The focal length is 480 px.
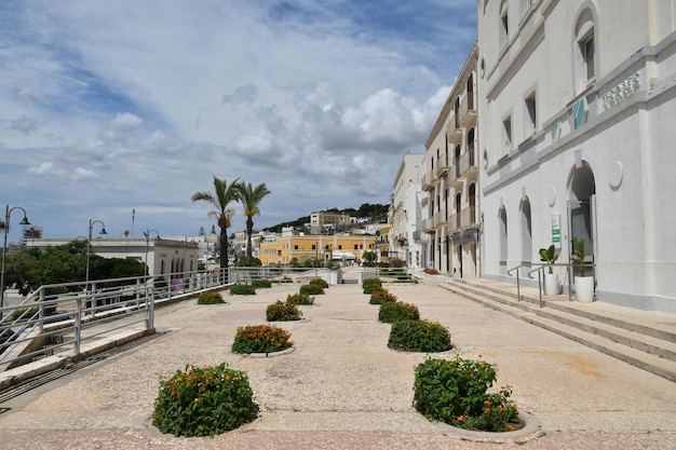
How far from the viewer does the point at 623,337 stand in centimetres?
815

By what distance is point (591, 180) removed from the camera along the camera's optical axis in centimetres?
1405

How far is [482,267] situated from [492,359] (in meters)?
18.9

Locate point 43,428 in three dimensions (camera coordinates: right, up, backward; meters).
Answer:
(-2.90, -2.01, -4.73)

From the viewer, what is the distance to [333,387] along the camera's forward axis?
6117 millimetres

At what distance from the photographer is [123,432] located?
4.62 meters

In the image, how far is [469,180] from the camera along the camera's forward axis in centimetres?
2992

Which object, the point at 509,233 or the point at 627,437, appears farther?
the point at 509,233

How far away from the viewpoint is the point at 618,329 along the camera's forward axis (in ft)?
29.0

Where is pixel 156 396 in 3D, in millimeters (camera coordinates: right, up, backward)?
(-2209, -2085, -5816)

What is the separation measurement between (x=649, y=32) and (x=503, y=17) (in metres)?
12.6

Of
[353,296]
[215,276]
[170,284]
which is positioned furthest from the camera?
[215,276]

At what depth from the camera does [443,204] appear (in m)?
37.8

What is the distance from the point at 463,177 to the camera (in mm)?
30062

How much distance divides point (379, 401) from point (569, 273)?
9394mm

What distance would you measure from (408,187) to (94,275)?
3625 cm

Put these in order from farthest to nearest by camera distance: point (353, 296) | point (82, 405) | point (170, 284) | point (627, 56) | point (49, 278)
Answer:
point (49, 278) → point (353, 296) → point (170, 284) → point (627, 56) → point (82, 405)

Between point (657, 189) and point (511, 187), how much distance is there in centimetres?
1032

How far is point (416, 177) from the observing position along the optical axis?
6369 centimetres

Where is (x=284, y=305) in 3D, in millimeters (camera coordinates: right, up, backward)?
(-1490, -2257, -13352)

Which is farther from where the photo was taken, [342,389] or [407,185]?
[407,185]

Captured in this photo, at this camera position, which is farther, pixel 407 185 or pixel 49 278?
pixel 407 185

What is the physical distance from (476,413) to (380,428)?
3.09ft
